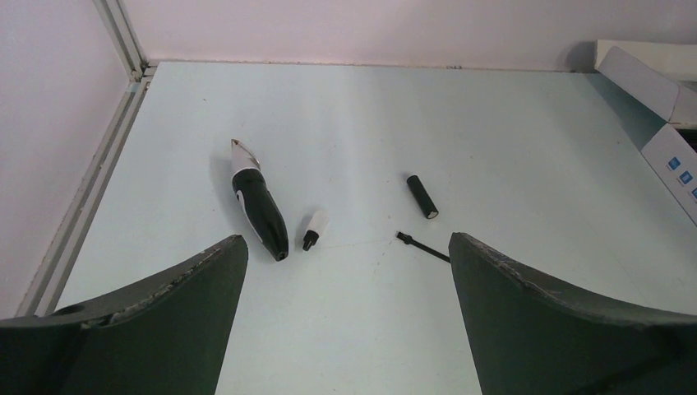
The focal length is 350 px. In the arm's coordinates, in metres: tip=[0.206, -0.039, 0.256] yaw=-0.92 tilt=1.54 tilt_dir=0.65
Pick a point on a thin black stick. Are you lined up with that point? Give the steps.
Thin black stick: pixel (405, 238)
Going straight down, the gripper lands at: (331, 376)
Offset right in the image ≈ 0.089 m
Offset up in the image ≈ 0.163 m
Image right, in the arm's axes = (cos(yaw), sin(yaw)) = (cos(-0.92), sin(-0.92)) = (0.606, -0.796)
Image up, in the arm's axes = (-sin(yaw), cos(yaw)) = (0.796, 0.606)
Move = offset right × image right + offset up × image up = 0.089 × (0.606, -0.796) + 0.163 × (0.796, 0.606) = (0.184, 0.028) m
Target = tip + move = (0.206, -0.039) + (0.184, 0.028) = (0.390, -0.011) m
Distance to move = √(0.184² + 0.028²) = 0.186 m
Lined up (within 0.02 m)? 0.186 ≥ 0.02, so no
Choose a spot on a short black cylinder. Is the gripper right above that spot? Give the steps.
Short black cylinder: pixel (414, 184)
Going straight down, the gripper lands at: (331, 376)
Offset right in the image ≈ 0.108 m
Offset up in the image ≈ 0.244 m
Image right, in the arm's axes = (cos(yaw), sin(yaw)) = (cos(-0.92), sin(-0.92)) = (0.606, -0.796)
Image up, in the arm's axes = (-sin(yaw), cos(yaw)) = (0.796, 0.606)
Move = offset right × image right + offset up × image up = 0.108 × (0.606, -0.796) + 0.244 × (0.796, 0.606) = (0.260, 0.062) m
Target = tip + move = (0.206, -0.039) + (0.260, 0.062) = (0.466, 0.023) m
Distance to move = √(0.260² + 0.062²) = 0.267 m
Lined up (within 0.02 m)? 0.267 ≥ 0.02, so no
